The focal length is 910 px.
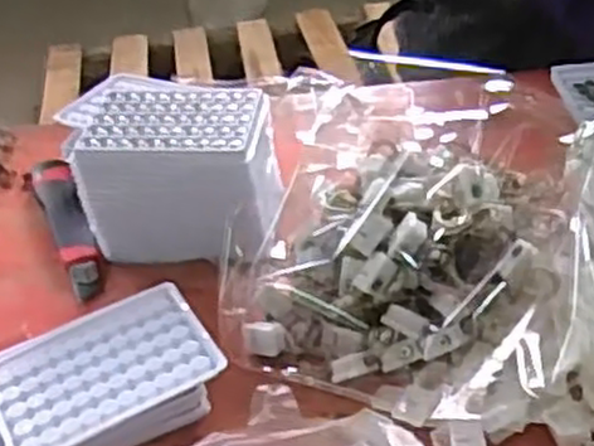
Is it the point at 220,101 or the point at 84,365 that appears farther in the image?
the point at 220,101

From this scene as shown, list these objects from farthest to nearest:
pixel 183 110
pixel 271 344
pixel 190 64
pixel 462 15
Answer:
1. pixel 190 64
2. pixel 462 15
3. pixel 183 110
4. pixel 271 344

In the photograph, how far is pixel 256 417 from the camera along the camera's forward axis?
48.5cm

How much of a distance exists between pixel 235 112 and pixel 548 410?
302mm

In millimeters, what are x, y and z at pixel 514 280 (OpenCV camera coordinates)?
(136, 36, 566)

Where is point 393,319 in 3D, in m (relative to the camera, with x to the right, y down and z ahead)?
(0.061, 0.061, 0.571)

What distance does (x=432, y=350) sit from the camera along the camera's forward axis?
55.7 cm

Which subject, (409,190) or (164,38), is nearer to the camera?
(409,190)

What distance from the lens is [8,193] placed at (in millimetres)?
783

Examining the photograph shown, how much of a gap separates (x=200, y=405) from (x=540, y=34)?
2.183 feet

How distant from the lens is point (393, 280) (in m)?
0.569

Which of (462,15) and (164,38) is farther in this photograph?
(164,38)

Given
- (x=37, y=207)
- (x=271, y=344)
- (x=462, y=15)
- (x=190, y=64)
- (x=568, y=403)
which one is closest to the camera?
(x=568, y=403)

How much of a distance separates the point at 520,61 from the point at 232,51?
0.998 m

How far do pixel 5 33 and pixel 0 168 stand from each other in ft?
5.025

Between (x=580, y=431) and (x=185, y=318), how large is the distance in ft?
0.812

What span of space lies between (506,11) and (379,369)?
23.71 inches

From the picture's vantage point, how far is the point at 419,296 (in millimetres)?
583

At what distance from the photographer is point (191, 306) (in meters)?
0.600

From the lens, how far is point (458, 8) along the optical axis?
106.7 centimetres

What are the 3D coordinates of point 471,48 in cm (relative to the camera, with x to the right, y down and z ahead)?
(20.5, -20.5, 106.9)

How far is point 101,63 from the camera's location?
1986mm

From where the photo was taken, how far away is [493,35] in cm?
105.1
